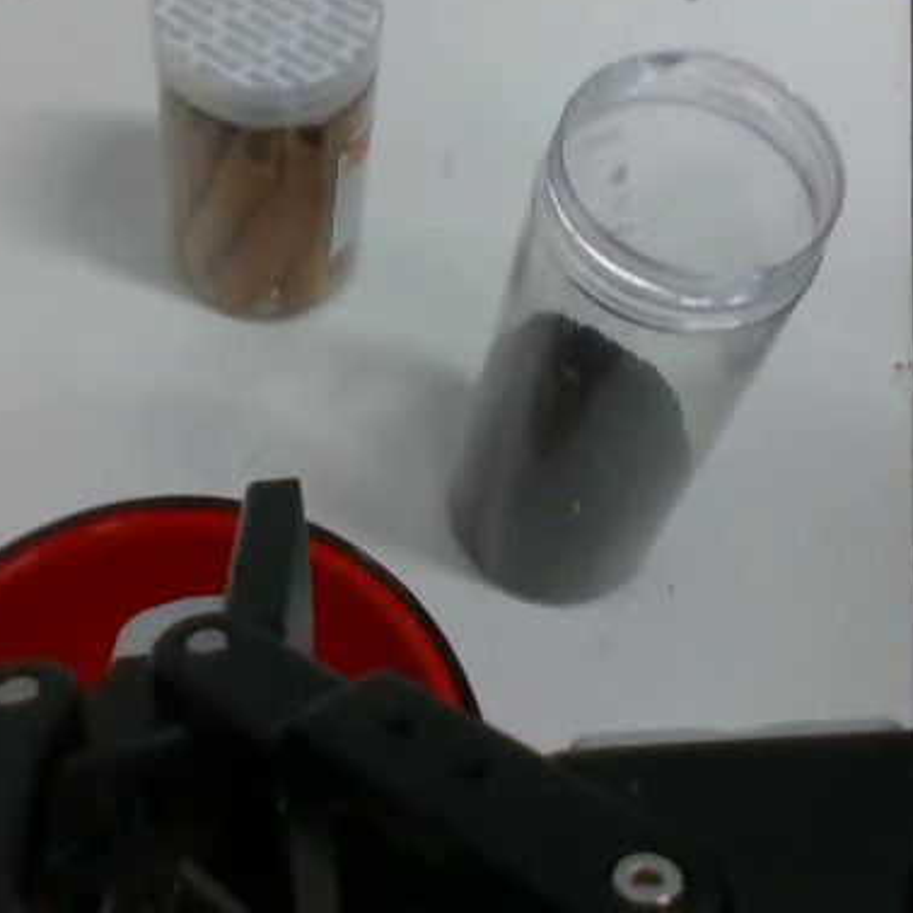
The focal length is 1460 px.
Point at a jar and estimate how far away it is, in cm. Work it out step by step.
Location: (689, 177)
Edge pixels: (513, 276), (747, 381)
Span in pixels = sqrt((747 - 513)^2 + (381 - 276)^2) = 256 px
Real span ≈ 5.8 cm
Distance = focal length * real span / span in pixels = 1460 * 5.8 / 256 = 33.1 cm
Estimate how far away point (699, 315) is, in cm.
30.0
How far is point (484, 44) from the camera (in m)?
0.552
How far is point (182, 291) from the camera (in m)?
0.483
